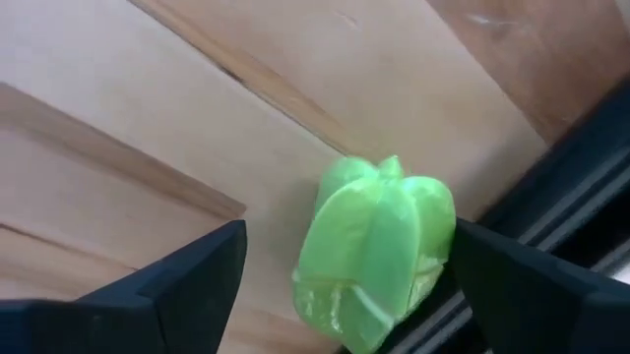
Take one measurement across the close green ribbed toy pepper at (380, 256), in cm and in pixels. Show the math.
Actual span: about 4.5 cm
Opposite edges: (307, 233), (439, 275)
Span in pixels = sqrt((439 - 307)^2 + (275 - 233)^2) = 139 px
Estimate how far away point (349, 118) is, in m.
0.11
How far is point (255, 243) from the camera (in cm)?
12.4
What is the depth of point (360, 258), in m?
0.10
